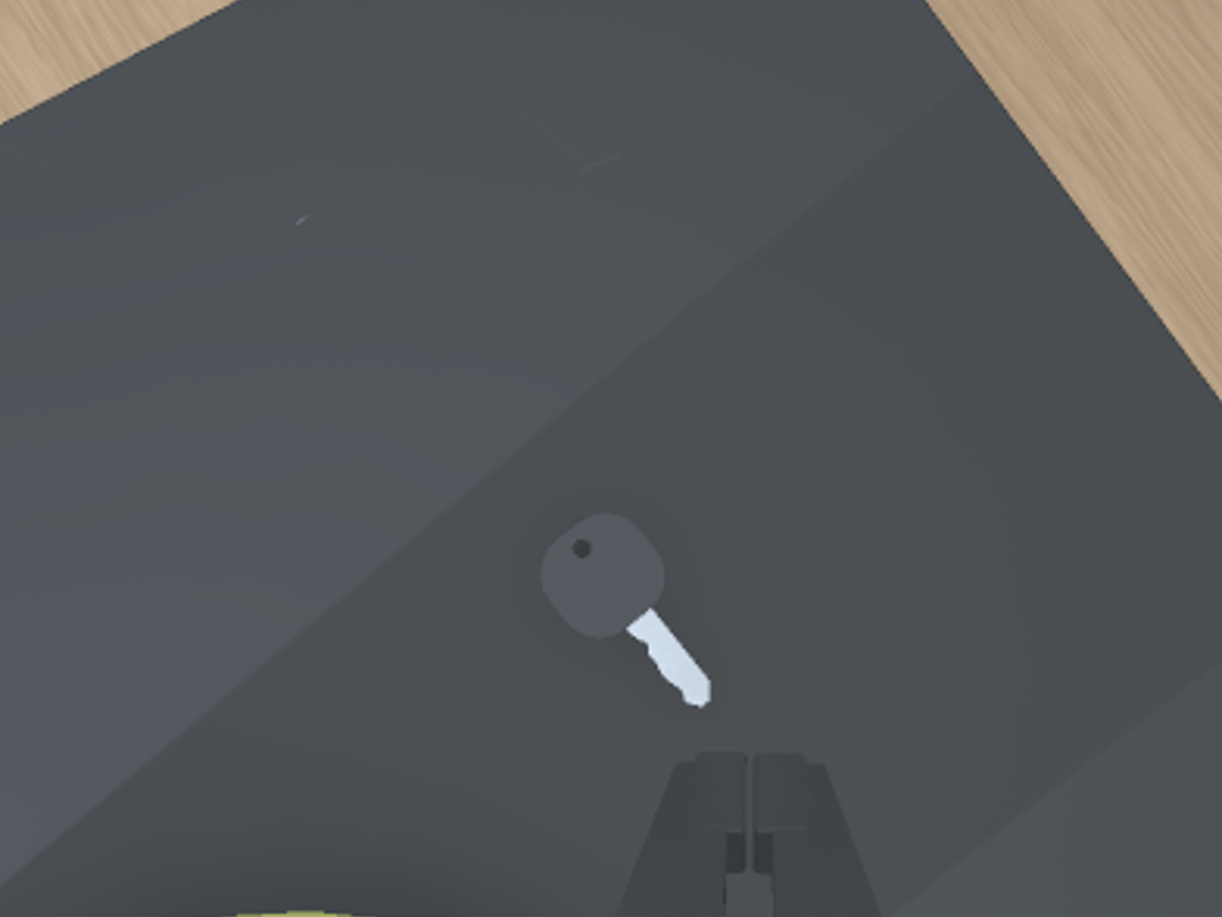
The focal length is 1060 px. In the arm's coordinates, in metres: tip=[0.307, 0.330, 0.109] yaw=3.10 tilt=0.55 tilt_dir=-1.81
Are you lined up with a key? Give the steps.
Key: at (618, 594)
Going straight down, the gripper lands at: (701, 713)
Error right in the picture ~ -0.019 m
Error up in the picture ~ 0.025 m
Picture right, in the arm's axes = (cos(yaw), sin(yaw)) = (cos(3.10), sin(3.10)) = (-0.999, 0.042)
Picture up, in the arm's axes = (-sin(yaw), cos(yaw)) = (-0.042, -0.999)
Move = error right * picture right + error up * picture up = -0.019 * (-0.999, 0.042) + 0.025 * (-0.042, -0.999) = (0.018, -0.026) m
Goal = tip + move = (0.307, 0.330) + (0.018, -0.026) = (0.325, 0.304) m
Length of the move = sqrt(0.018**2 + (-0.026)**2) = 0.032 m
Lined up (within 0.02 m)? 0.032 >= 0.02, so no
